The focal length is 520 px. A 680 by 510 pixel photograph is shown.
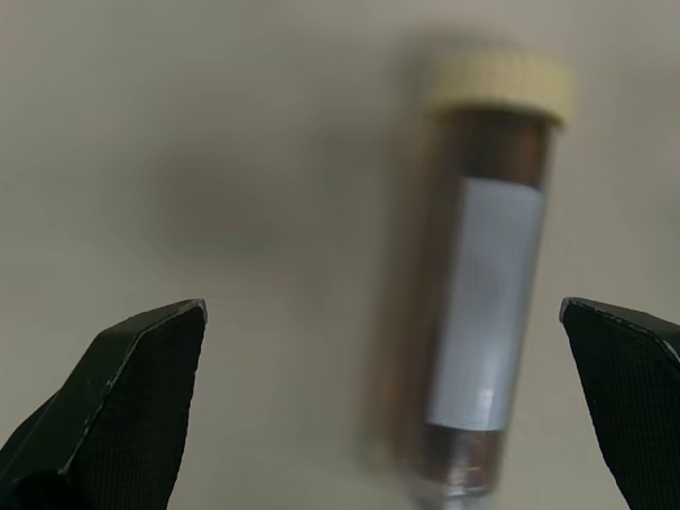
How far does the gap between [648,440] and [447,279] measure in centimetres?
6.1

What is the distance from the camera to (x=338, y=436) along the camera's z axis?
0.14m

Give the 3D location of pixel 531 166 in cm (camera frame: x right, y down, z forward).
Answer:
(4.6, -2.1, 12.5)

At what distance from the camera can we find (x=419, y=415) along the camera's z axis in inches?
5.16

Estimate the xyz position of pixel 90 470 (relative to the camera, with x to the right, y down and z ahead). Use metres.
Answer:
(-0.029, 0.025, 0.059)

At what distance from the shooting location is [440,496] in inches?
5.14

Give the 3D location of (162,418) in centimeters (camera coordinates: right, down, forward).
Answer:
(-2.7, 2.5, 7.7)

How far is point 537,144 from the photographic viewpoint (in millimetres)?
125

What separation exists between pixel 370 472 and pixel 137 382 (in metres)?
0.09

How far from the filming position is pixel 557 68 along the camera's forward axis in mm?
126

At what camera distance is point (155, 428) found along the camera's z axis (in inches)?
2.92

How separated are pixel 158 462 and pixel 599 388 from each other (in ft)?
0.24

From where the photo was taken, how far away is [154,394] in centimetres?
7.5

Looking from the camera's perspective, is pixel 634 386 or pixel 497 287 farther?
pixel 497 287

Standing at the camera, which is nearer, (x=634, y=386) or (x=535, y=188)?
(x=634, y=386)

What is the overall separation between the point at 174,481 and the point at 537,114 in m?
0.11

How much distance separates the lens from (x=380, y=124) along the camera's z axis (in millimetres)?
147

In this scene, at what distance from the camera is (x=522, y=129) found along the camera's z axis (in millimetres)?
124

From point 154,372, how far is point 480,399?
0.08 meters

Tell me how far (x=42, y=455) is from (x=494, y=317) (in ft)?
0.33

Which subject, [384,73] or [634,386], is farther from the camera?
[384,73]
